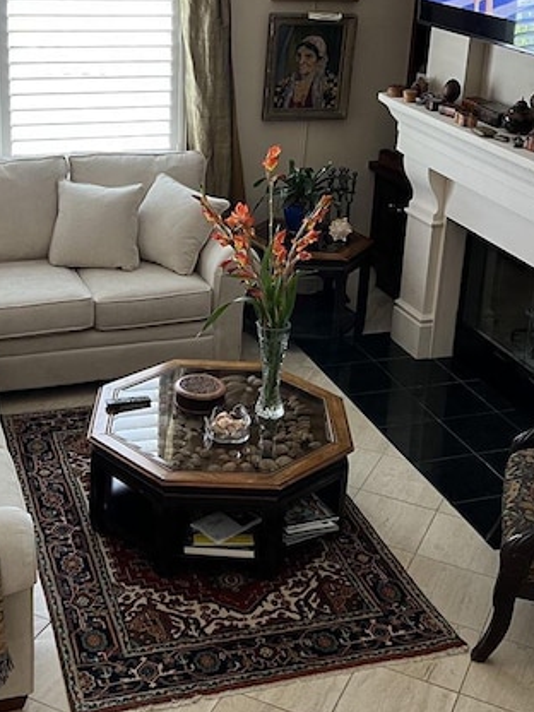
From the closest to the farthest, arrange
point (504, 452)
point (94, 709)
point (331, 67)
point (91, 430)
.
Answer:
1. point (94, 709)
2. point (91, 430)
3. point (504, 452)
4. point (331, 67)

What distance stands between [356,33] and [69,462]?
2882 millimetres

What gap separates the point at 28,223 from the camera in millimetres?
5007

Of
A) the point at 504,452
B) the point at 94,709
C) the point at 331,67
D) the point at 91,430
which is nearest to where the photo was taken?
the point at 94,709

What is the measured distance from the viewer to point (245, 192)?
5746 mm

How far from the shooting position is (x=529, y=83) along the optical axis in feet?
15.0

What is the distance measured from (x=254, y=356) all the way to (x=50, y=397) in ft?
3.56

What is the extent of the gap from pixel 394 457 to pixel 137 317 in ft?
4.18

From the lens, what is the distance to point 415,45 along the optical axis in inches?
228

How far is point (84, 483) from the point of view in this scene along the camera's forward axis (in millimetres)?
4192

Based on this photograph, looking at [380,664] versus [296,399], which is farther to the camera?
[296,399]

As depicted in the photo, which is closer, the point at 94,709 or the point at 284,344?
the point at 94,709

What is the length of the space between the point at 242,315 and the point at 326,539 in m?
1.50

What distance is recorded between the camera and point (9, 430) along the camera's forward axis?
14.9 feet

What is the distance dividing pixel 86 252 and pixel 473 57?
6.64 feet

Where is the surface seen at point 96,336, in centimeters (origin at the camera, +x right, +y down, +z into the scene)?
(-76, -9, 475)

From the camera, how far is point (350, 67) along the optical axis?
5.71m

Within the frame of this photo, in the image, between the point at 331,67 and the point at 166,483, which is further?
the point at 331,67

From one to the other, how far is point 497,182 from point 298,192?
1.19 m

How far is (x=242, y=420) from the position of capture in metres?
3.75

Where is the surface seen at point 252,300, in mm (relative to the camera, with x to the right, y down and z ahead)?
(-52, -199, 3768)

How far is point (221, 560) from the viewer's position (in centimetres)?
370

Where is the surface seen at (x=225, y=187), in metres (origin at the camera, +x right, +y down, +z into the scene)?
(-0.22, -0.90, 5.60)
